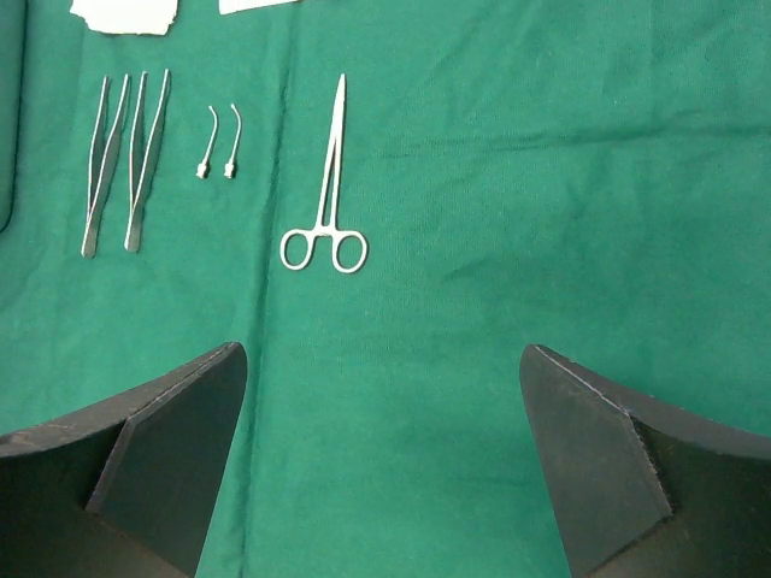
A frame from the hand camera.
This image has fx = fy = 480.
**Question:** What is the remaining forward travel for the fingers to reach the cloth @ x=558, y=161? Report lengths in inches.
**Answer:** 5.4

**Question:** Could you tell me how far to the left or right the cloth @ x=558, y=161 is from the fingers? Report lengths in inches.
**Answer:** right: 3.9

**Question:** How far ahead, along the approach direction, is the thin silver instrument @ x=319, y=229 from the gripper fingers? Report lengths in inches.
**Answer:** 5.3

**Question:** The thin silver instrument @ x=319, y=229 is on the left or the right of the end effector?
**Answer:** left

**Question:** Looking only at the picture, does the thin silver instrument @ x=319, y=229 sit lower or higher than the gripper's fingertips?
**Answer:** higher

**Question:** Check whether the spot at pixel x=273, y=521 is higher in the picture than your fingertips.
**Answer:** no

